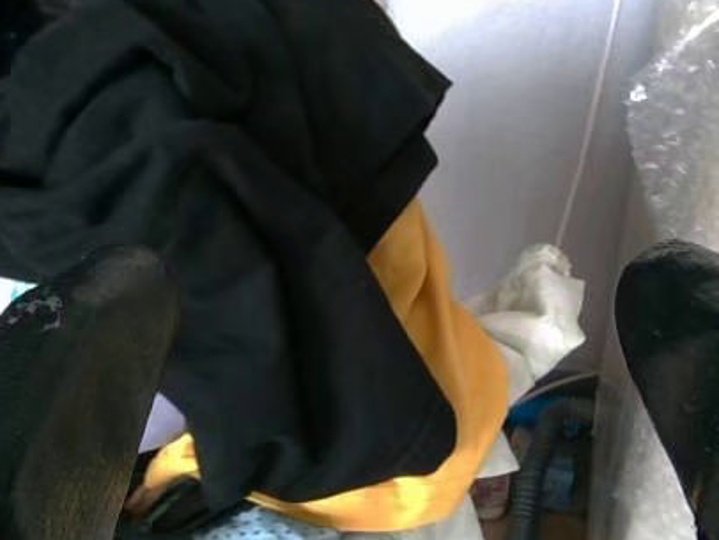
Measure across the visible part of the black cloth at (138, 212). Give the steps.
True span ~ 22.4 cm
Edges: (22, 53), (340, 489)
Apparent span = sqrt((340 - 22)**2 + (489 - 53)**2) = 540 px
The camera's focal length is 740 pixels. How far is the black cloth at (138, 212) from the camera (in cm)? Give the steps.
Distance = focal length * true span / apparent span = 740 * 22.4 / 540 = 30.7 cm
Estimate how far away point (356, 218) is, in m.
0.336
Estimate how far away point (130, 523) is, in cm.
34.1
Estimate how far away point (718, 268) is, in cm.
8.9
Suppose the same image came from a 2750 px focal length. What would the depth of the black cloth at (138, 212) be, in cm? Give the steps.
Distance = focal length * true span / apparent span = 2750 * 22.4 / 540 = 114.1 cm
